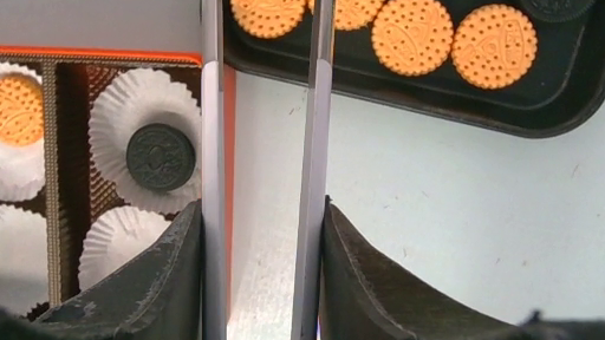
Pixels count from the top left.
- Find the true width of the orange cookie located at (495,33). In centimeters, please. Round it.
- 5 centimeters
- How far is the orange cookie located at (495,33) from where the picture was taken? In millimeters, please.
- 297 millimeters
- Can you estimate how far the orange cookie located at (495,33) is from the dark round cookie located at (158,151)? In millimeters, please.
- 220 millimeters
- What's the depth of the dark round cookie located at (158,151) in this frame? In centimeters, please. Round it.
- 34 centimeters
